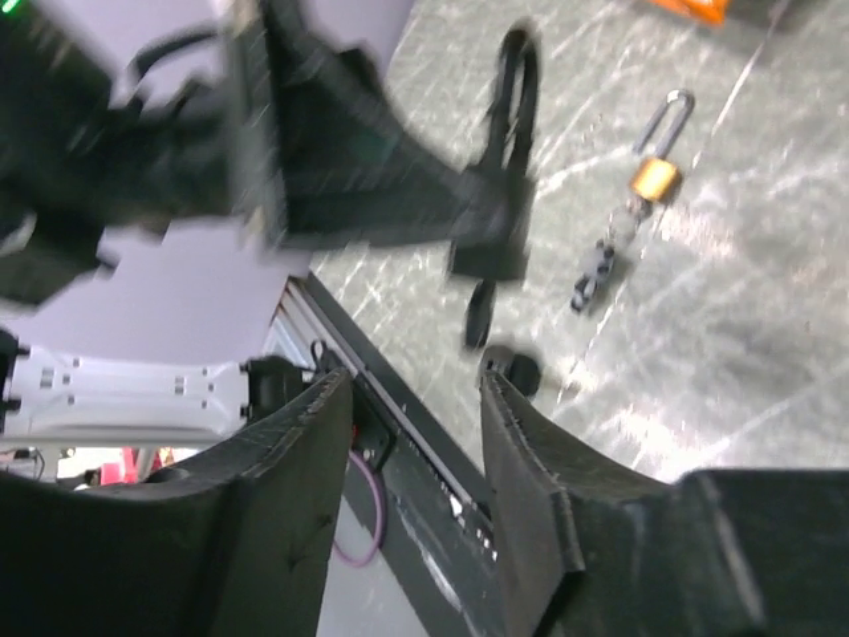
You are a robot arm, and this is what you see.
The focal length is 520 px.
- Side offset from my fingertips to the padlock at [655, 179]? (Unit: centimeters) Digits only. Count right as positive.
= 16.6
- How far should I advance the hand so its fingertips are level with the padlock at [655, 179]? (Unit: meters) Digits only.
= 0.240
